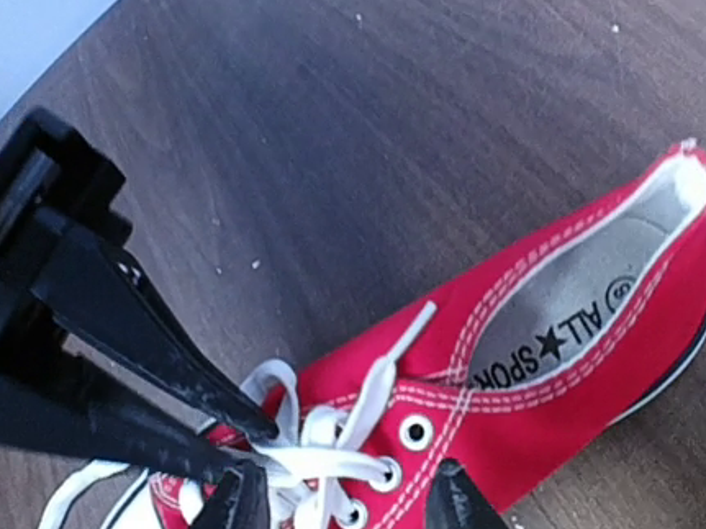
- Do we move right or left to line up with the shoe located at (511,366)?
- Right.
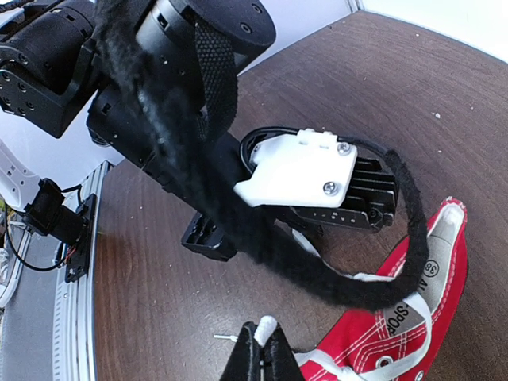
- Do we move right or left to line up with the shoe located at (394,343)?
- Right.
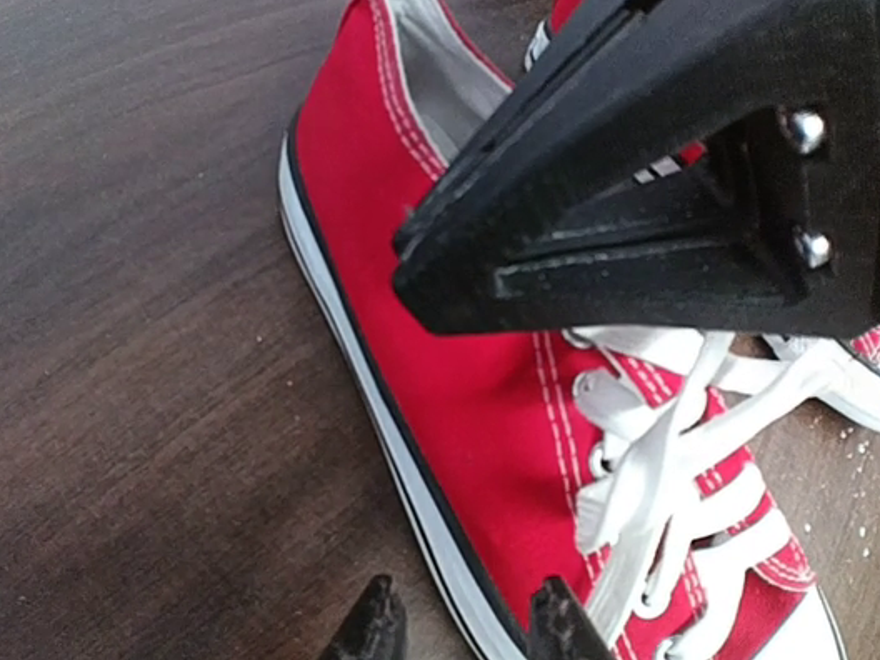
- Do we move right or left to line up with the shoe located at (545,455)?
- Right.
